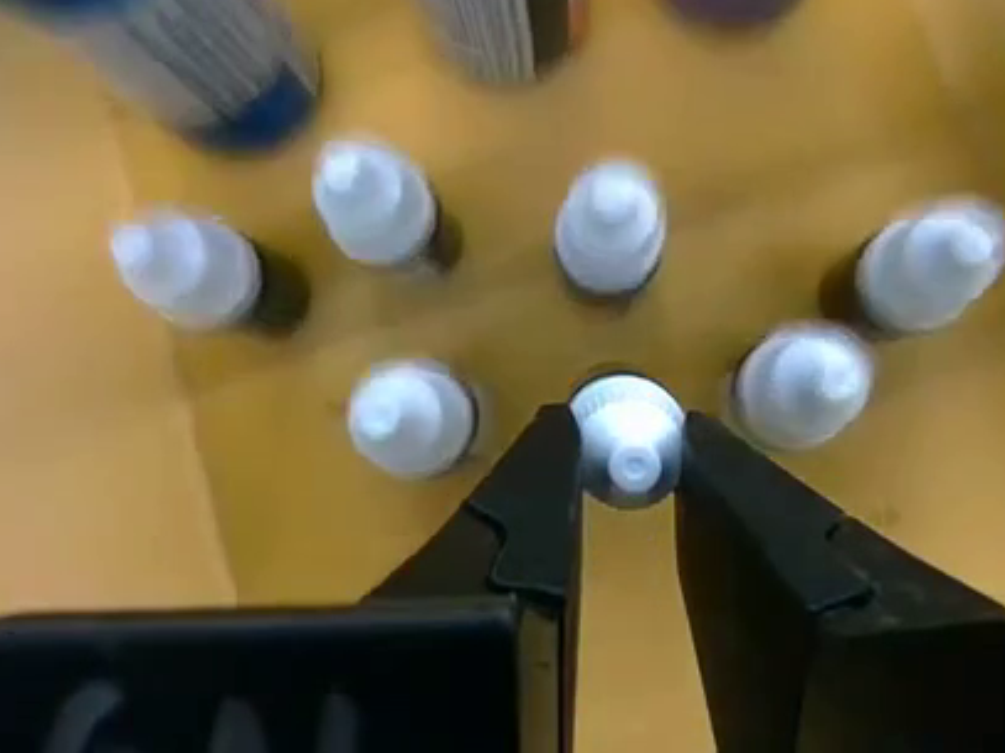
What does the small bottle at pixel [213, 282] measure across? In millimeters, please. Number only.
18

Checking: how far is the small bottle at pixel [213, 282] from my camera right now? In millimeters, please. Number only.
124

